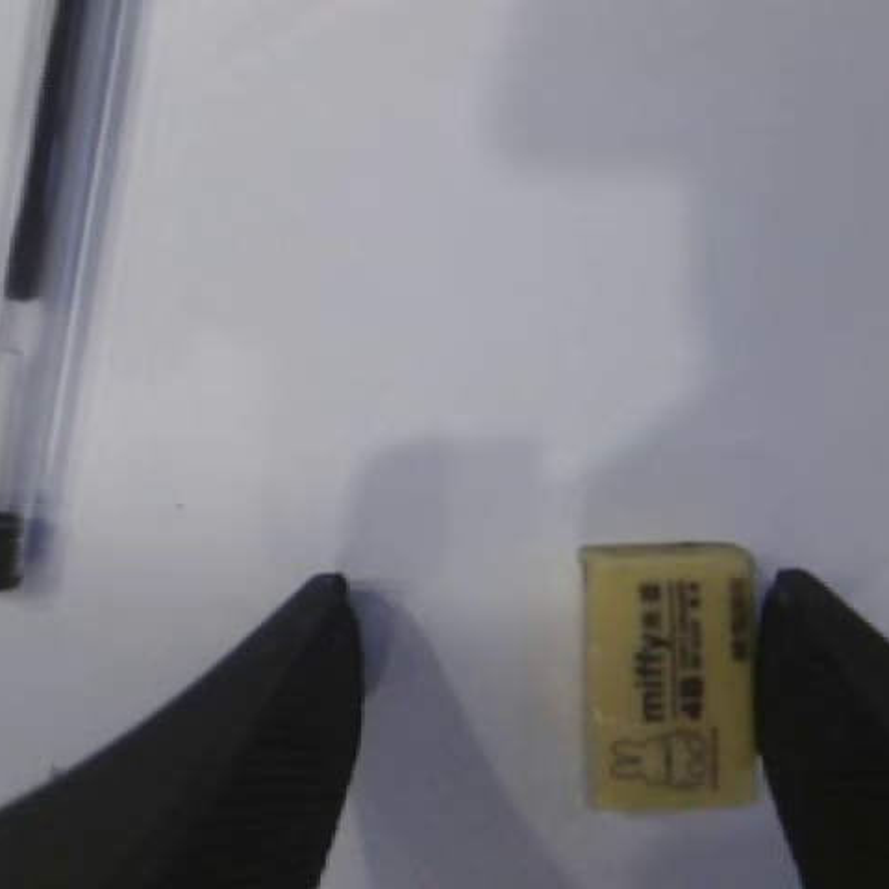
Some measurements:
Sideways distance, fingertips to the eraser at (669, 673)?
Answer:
Right by 1.4 centimeters.
